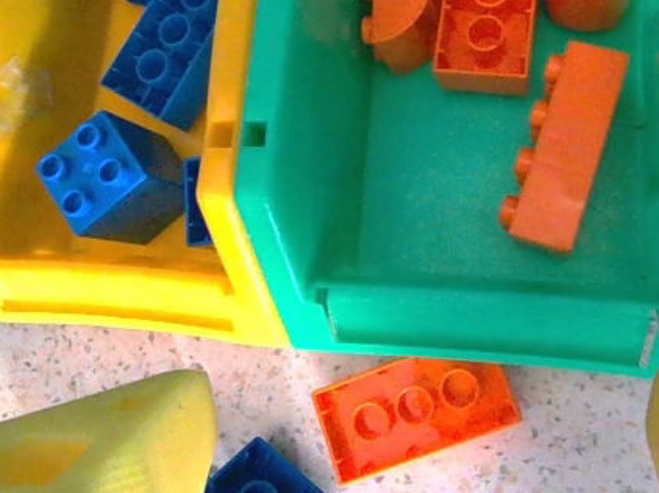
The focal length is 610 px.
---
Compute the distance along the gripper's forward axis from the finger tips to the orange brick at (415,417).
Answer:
Looks like 0.079 metres.
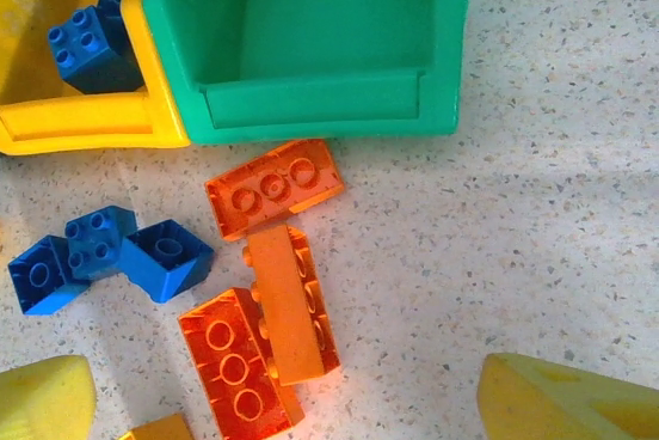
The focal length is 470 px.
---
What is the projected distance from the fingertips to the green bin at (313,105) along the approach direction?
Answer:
It's 0.128 metres.
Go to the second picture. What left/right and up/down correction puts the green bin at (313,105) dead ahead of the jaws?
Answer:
You'd go 0.013 metres to the right and 0.023 metres up.
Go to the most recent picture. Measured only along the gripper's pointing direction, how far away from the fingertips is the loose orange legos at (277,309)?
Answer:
Approx. 0.085 metres.
